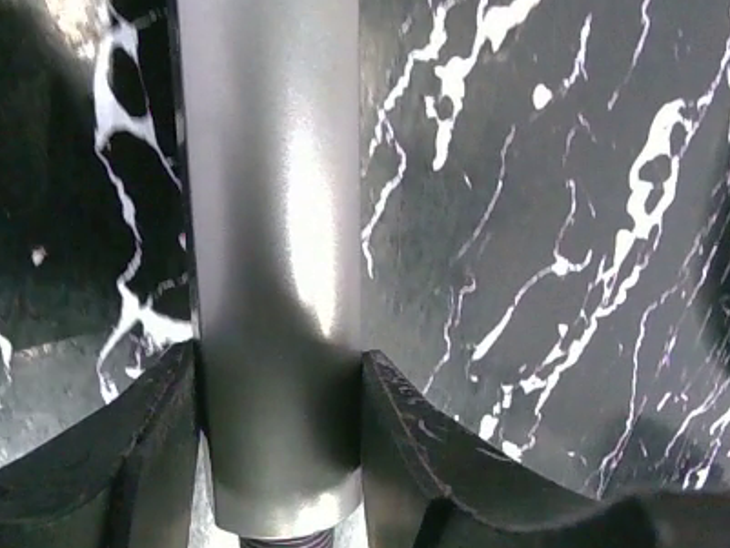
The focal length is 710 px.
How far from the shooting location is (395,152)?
0.172 metres

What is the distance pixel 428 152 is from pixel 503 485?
110 mm

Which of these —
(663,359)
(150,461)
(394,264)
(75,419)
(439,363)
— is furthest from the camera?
(663,359)

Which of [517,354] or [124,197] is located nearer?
[124,197]

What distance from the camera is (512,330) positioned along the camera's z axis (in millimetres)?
227

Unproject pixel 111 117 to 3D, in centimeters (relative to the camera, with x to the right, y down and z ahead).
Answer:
(-4.8, -3.0, 13.1)

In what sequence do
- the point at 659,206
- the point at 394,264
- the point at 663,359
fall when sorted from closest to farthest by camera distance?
the point at 394,264 < the point at 659,206 < the point at 663,359

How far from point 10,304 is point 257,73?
70 millimetres

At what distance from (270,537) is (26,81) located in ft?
0.315

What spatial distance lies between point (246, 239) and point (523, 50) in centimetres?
10.0

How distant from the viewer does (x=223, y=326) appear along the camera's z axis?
12.4cm

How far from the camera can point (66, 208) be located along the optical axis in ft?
0.436

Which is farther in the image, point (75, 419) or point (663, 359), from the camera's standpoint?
point (663, 359)

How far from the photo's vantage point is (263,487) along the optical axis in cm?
13.2

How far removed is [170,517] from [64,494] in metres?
0.033

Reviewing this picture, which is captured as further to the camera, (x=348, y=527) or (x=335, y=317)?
(x=348, y=527)

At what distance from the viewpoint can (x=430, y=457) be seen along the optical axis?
9.3 cm

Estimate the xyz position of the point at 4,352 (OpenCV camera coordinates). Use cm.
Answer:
(-7.3, 1.6, 13.7)

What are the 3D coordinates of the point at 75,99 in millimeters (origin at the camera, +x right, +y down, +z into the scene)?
(-53, -32, 126)

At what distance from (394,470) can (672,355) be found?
21.9 cm

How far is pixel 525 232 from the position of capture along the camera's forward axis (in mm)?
210

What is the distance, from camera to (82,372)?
14.9cm

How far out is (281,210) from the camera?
116mm
